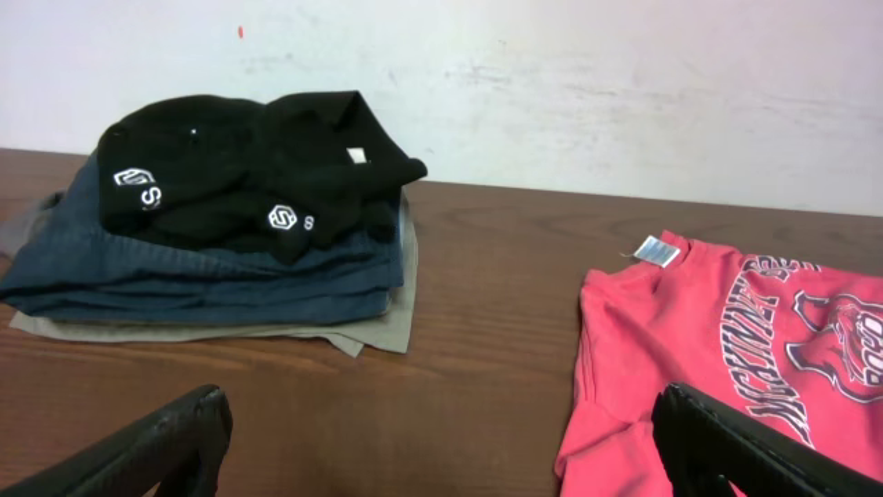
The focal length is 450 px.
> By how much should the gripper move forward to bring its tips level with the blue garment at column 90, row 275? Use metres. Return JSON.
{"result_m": 0.175}
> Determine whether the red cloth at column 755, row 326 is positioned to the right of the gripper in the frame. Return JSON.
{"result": true}
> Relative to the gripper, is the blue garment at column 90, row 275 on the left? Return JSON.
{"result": true}
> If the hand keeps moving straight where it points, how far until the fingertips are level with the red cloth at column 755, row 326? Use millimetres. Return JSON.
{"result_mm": 257}
